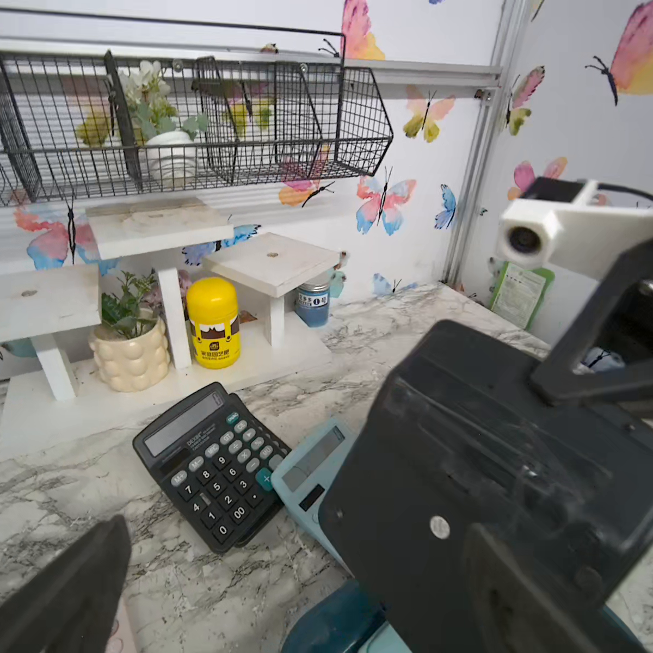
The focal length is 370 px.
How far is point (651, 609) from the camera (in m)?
0.335
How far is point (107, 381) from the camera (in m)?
0.512
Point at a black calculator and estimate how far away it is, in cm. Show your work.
Position in the image: (208, 450)
Edges: (174, 406), (267, 520)
Span in pixels = √((267 − 174)² + (520 − 406)²) = 147 px
Actual span ≈ 15.3 cm
Distance from the camera = focal length × actual span / span in pixels = 370 × 15.3 / 147 = 38.5 cm
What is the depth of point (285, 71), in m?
0.527
